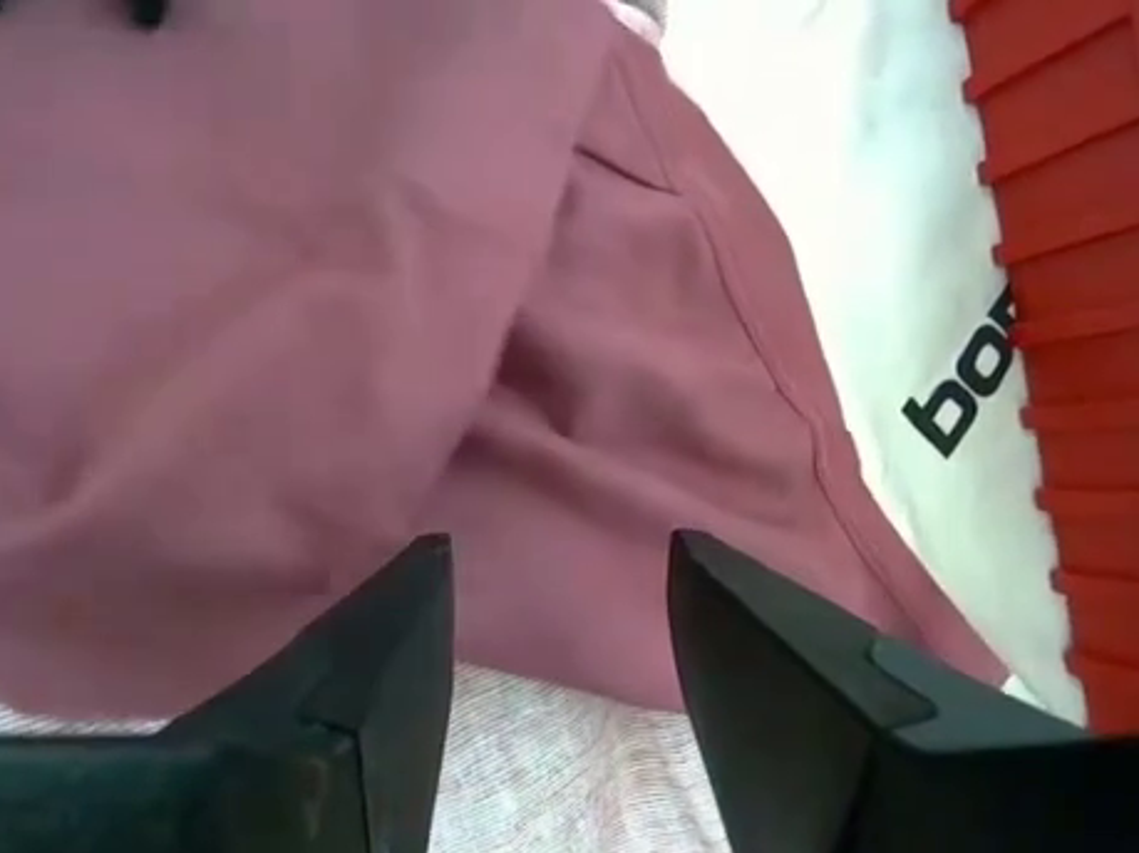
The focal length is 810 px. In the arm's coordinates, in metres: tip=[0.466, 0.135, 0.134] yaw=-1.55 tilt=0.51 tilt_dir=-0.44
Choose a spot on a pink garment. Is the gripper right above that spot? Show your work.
Pink garment: pixel (539, 447)
Spot straight below the gripper: (497, 569)
Gap right in the picture ≈ 0.007 m
Gap up in the picture ≈ 0.022 m
Picture right, in the arm's axes = (cos(yaw), sin(yaw)) = (cos(-1.55), sin(-1.55)) = (0.021, -1.000)
Picture up, in the arm's axes = (-sin(yaw), cos(yaw)) = (1.000, 0.021)
Move = gap right × picture right + gap up × picture up = 0.007 × (0.021, -1.000) + 0.022 × (1.000, 0.021) = (0.022, -0.007) m
Target = tip + move = (0.466, 0.135) + (0.022, -0.007) = (0.488, 0.128) m
Distance to move = √(0.022² + (-0.007)²) = 0.023 m
Lined up (within 0.02 m)? 0.023 ≥ 0.02, so no
